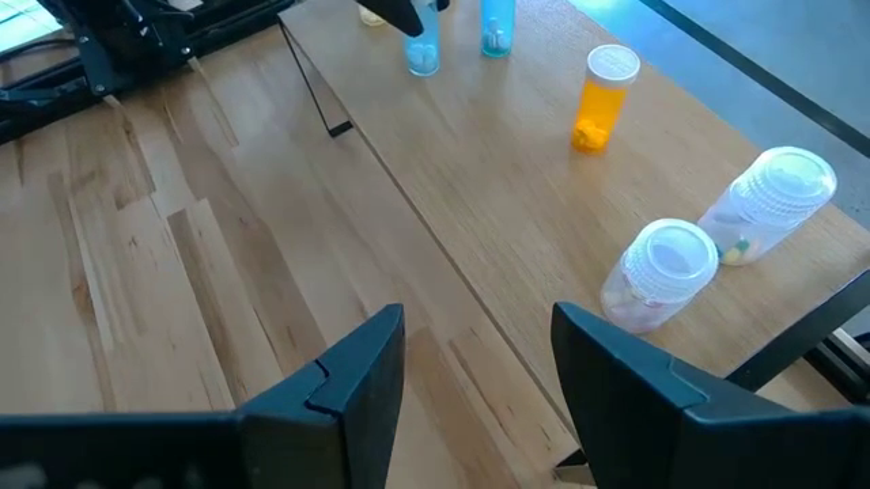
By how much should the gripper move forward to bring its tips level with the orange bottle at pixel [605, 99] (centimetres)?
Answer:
15.1 cm
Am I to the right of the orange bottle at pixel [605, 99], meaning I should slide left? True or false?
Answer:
false
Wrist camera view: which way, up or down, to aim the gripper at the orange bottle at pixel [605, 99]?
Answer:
up
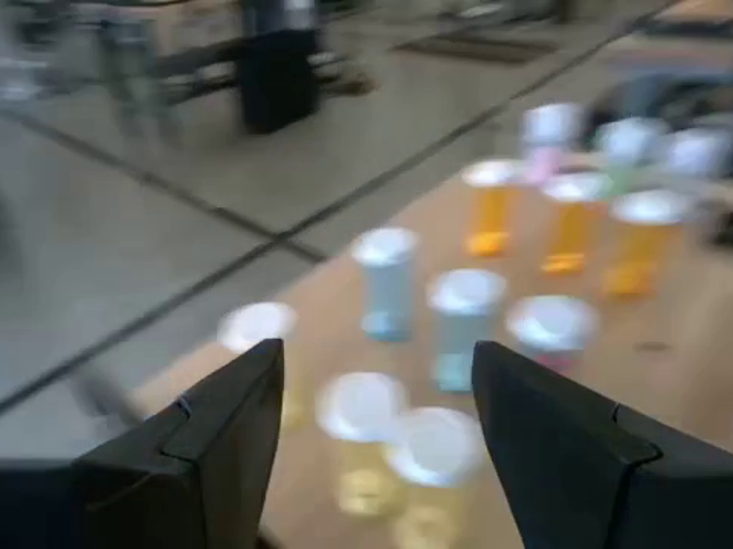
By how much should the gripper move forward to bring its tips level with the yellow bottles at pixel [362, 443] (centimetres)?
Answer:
5.1 cm
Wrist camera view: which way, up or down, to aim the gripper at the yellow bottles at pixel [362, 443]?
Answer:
down
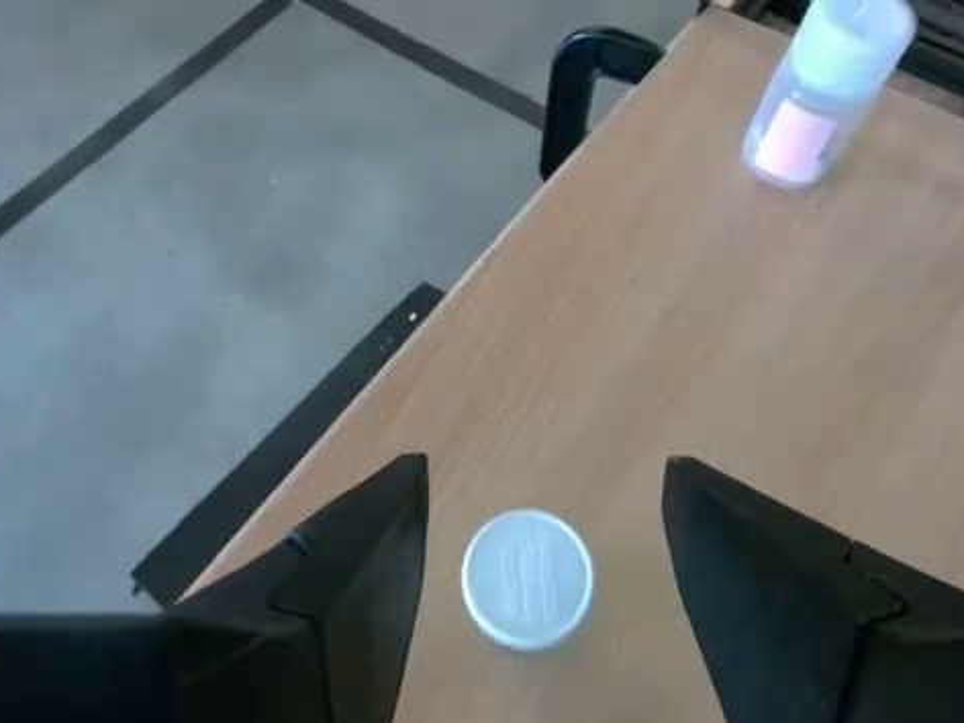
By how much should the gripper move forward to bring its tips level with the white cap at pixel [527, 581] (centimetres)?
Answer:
1.5 cm
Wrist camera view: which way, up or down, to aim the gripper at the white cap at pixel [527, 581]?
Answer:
down
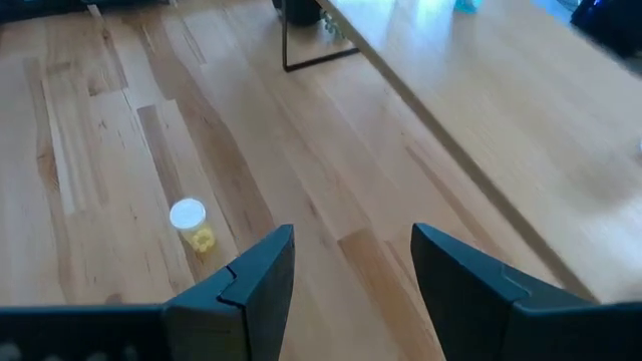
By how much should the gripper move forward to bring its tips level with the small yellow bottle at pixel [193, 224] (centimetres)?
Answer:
12.7 cm
